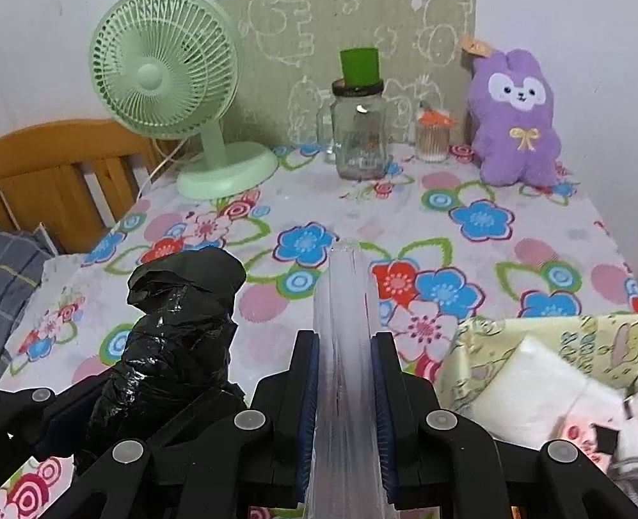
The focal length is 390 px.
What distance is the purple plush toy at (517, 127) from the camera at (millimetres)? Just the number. 473
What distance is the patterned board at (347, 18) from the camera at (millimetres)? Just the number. 537
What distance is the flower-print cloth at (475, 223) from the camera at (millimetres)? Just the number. 452
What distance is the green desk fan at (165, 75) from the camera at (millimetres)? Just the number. 414
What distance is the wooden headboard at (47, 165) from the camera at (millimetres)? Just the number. 783
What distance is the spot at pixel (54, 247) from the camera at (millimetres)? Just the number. 899
